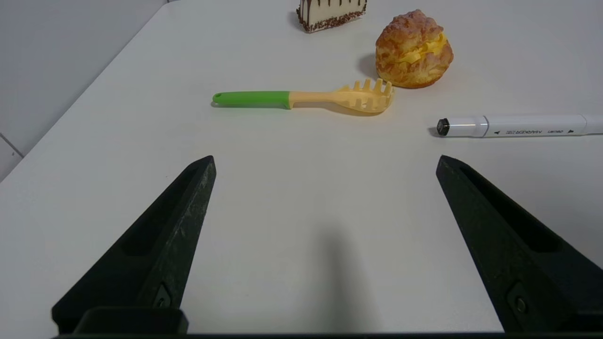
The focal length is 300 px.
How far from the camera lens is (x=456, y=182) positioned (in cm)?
12.6

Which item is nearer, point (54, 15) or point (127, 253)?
point (127, 253)

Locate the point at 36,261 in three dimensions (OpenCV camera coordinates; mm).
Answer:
(-211, 76, 242)

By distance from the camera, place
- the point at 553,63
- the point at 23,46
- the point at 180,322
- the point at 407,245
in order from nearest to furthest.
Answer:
1. the point at 180,322
2. the point at 407,245
3. the point at 23,46
4. the point at 553,63

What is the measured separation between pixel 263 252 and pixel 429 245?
12.8cm

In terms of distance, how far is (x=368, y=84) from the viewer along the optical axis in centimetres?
34.2

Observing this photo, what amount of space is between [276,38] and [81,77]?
0.29 metres

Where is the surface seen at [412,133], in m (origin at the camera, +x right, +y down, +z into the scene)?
(0.120, -0.035, 0.318)

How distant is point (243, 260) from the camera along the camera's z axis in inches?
9.13

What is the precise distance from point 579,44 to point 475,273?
1.410ft

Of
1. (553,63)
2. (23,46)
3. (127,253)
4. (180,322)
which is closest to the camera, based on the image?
(180,322)

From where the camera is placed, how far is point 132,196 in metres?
0.28

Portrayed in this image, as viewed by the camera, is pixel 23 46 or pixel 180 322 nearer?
pixel 180 322

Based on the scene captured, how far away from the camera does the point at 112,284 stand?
7.9cm

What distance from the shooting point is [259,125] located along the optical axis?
1.118ft

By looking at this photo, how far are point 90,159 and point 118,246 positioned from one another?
283 millimetres

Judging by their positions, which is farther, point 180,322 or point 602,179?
point 602,179

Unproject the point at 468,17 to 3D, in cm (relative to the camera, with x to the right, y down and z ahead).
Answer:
(28.5, -25.3, 50.6)

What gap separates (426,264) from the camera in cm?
22.0

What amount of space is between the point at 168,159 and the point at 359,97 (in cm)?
21.2

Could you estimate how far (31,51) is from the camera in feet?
1.14

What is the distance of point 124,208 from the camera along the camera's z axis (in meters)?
0.27

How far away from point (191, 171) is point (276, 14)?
0.52 meters
